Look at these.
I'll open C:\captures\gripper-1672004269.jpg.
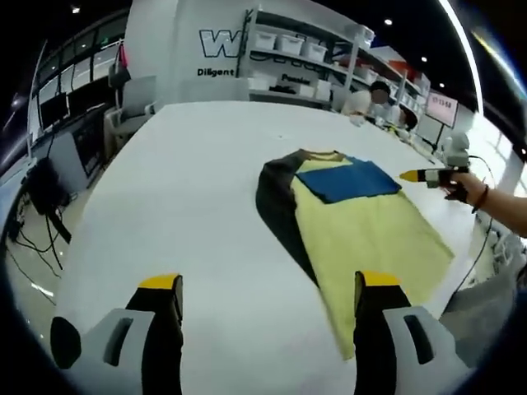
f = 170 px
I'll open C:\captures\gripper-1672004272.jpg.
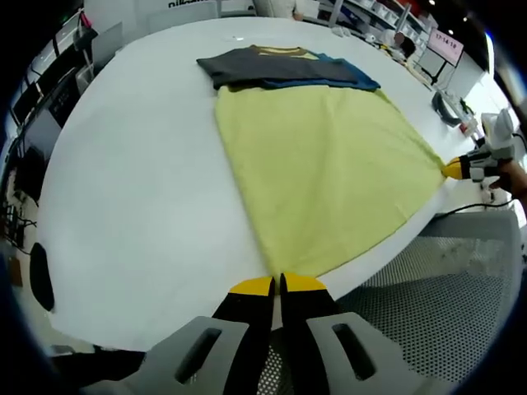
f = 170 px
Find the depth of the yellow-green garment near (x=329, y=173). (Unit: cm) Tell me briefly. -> Looks like 16.6 centimetres.
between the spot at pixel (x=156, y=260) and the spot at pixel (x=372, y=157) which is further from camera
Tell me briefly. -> Probably the spot at pixel (x=372, y=157).
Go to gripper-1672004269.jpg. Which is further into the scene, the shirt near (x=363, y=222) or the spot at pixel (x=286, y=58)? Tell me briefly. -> The spot at pixel (x=286, y=58) is farther.
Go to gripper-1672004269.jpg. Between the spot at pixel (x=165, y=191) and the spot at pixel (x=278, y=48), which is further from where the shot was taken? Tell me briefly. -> The spot at pixel (x=278, y=48), by depth.
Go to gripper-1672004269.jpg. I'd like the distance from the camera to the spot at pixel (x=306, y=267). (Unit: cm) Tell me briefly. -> Maybe 19.9 centimetres.
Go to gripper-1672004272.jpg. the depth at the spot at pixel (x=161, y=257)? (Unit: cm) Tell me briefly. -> 11.9 centimetres.
